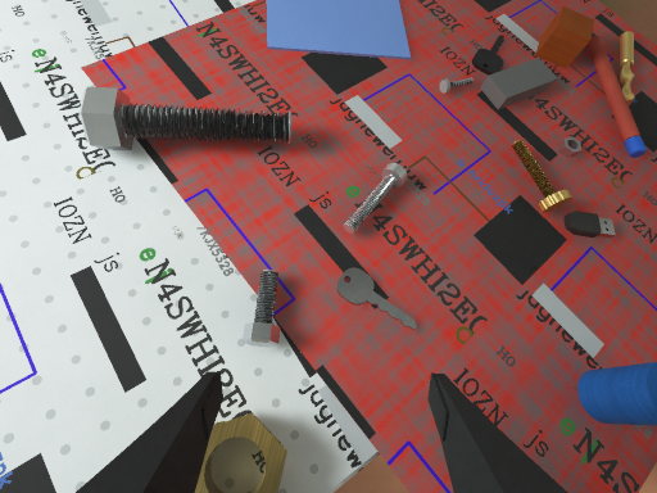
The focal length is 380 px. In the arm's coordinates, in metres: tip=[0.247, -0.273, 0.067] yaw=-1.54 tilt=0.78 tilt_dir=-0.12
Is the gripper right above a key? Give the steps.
Key: at (366, 293)
Where the gripper would land if it went straight down: (302, 395)
Error right in the picture ≈ 0.034 m
Error up in the picture ≈ 0.054 m
Picture right, in the arm's axes = (cos(yaw), sin(yaw)) = (cos(-1.54), sin(-1.54)) = (0.031, -1.000)
Picture up, in the arm's axes = (-sin(yaw), cos(yaw)) = (1.000, 0.031)
Move = error right × picture right + error up × picture up = 0.034 × (0.031, -1.000) + 0.054 × (1.000, 0.031) = (0.055, -0.032) m
New position = tip + move = (0.247, -0.273) + (0.055, -0.032) = (0.302, -0.305) m
Distance to move = √(0.055² + (-0.032)²) = 0.064 m
Lined up (within 0.02 m)? 0.064 ≥ 0.02, so no
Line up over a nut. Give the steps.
Nut: at (261, 438)
Where the gripper would land if it went straight down: (302, 395)
Error right in the picture ≈ -0.019 m
Error up in the picture ≈ -0.018 m
Picture right, in the arm's axes = (cos(yaw), sin(yaw)) = (cos(-1.54), sin(-1.54)) = (0.031, -1.000)
Picture up, in the arm's axes = (-sin(yaw), cos(yaw)) = (1.000, 0.031)
Move = error right × picture right + error up × picture up = -0.019 × (0.031, -1.000) + (-0.018) × (1.000, 0.031) = (-0.019, 0.018) m
New position = tip + move = (0.247, -0.273) + (-0.019, 0.018) = (0.228, -0.255) m
Distance to move = √((-0.019)² + 0.018²) = 0.026 m
Lined up already (within 0.02 m)? 0.026 ≥ 0.02, so no
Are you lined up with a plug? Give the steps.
Plug: at (588, 225)
Where the gripper would land if it went straight down: (302, 395)
Error right in the picture ≈ 0.182 m
Error up in the picture ≈ 0.105 m
Picture right, in the arm's axes = (cos(yaw), sin(yaw)) = (cos(-1.54), sin(-1.54)) = (0.031, -1.000)
Picture up, in the arm's axes = (-sin(yaw), cos(yaw)) = (1.000, 0.031)
Move = error right × picture right + error up × picture up = 0.182 × (0.031, -1.000) + 0.105 × (1.000, 0.031) = (0.111, -0.179) m
New position = tip + move = (0.247, -0.273) + (0.111, -0.179) = (0.358, -0.452) m
Distance to move = √(0.111² + (-0.179)²) = 0.211 m
Lined up (within 0.02 m)? 0.211 ≥ 0.02, so no
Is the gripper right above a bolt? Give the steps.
Bolt: at (263, 324)
Where the gripper would land if it went straight down: (302, 395)
Error right in the picture ≈ -0.022 m
Error up in the picture ≈ 0.032 m
Picture right, in the arm's axes = (cos(yaw), sin(yaw)) = (cos(-1.54), sin(-1.54)) = (0.031, -1.000)
Picture up, in the arm's axes = (-sin(yaw), cos(yaw)) = (1.000, 0.031)
Move = error right × picture right + error up × picture up = -0.022 × (0.031, -1.000) + 0.032 × (1.000, 0.031) = (0.031, 0.023) m
New position = tip + move = (0.247, -0.273) + (0.031, 0.023) = (0.278, -0.250) m
Distance to move = √(0.031² + 0.023²) = 0.039 m
Lined up (within 0.02 m)? 0.039 ≥ 0.02, so no
